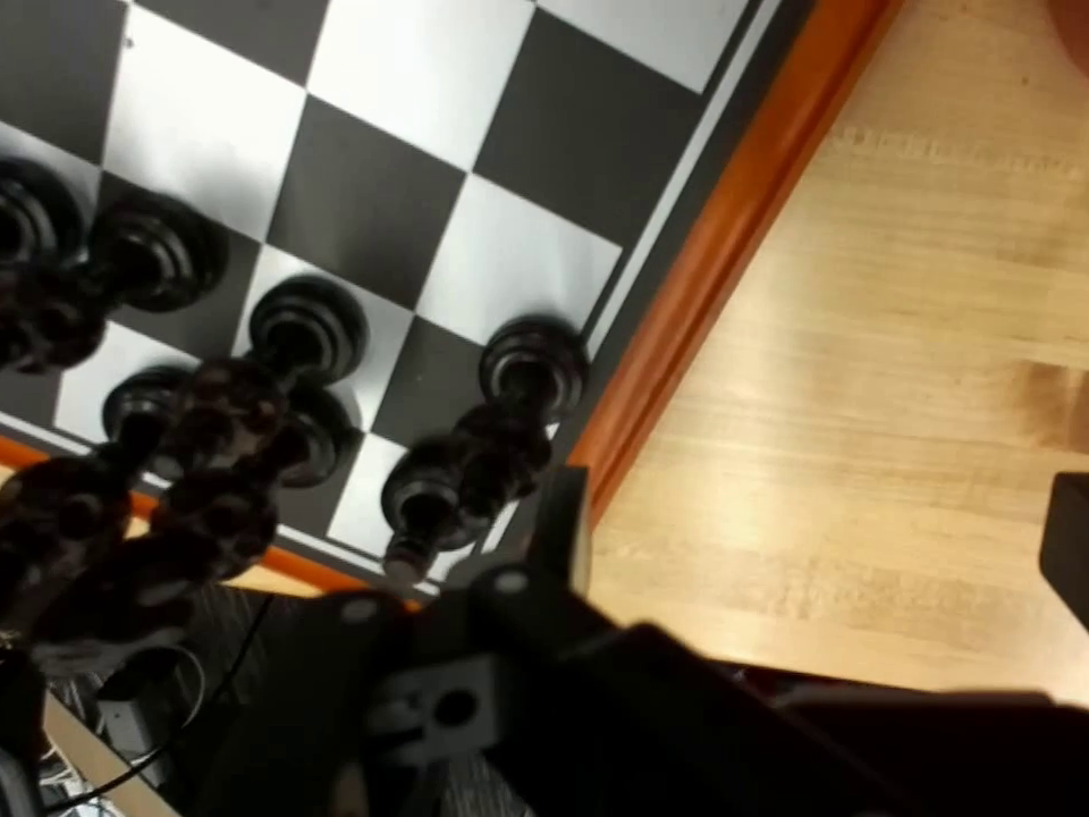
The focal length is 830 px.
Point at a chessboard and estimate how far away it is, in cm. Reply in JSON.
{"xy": [457, 154], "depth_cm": 19.2}
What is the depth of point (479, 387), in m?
0.217
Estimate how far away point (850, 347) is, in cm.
23.1
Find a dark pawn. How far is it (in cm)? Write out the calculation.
Pixel: (503, 463)
Edge pixels: (390, 577), (574, 332)
Apparent span = sqrt((574 - 390)**2 + (577 - 332)**2) = 306 px
Actual span ~ 7.5 cm
Distance from the camera = focal length * actual span / apparent span = 830 * 7.5 / 306 = 20.3 cm
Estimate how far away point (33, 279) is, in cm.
16.3
